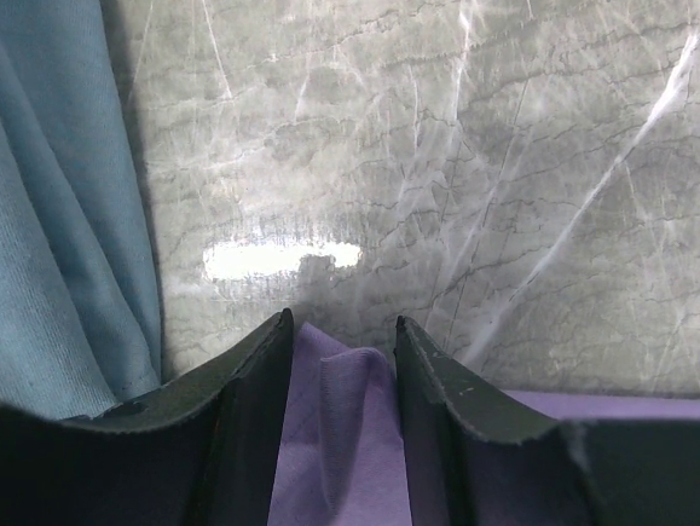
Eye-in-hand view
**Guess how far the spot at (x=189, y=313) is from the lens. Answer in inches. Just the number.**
6.2

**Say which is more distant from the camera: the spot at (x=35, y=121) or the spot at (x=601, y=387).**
spot at (x=601, y=387)

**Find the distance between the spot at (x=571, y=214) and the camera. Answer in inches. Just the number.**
5.8

